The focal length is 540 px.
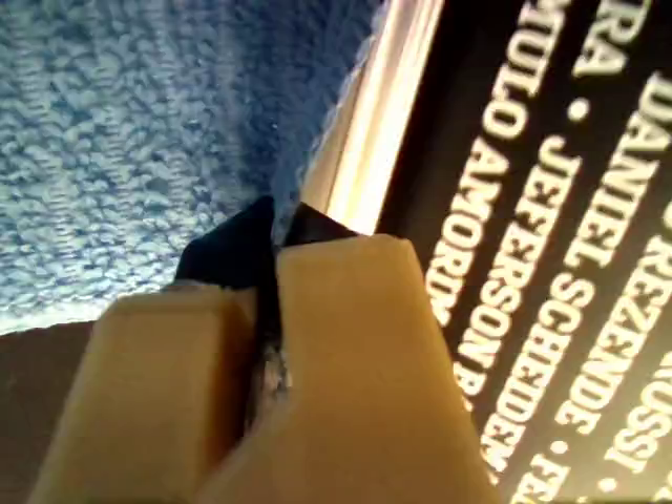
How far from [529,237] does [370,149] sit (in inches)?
5.42

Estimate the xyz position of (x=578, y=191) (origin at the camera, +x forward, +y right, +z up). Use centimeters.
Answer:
(37.1, 15.9, 5.5)

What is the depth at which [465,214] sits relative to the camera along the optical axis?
409 mm

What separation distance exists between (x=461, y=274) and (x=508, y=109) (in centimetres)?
12.6

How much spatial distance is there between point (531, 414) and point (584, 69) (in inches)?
10.14

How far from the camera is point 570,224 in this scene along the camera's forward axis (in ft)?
1.245

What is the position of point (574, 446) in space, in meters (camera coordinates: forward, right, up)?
(0.428, 0.182, -0.136)

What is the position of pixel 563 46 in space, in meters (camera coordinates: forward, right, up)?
(0.348, 0.141, 0.145)

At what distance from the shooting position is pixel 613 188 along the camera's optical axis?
1.184 ft

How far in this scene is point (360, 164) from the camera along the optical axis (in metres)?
0.345

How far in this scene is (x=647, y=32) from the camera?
327 mm

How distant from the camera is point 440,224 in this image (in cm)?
41.9

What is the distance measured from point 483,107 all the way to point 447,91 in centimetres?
2.7

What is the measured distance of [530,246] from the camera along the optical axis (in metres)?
0.396

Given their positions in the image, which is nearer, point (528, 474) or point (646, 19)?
point (646, 19)

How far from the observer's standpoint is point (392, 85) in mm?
330

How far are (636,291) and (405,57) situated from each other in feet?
0.726

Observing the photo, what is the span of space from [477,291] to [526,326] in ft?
0.147

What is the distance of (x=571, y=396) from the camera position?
16.40 inches
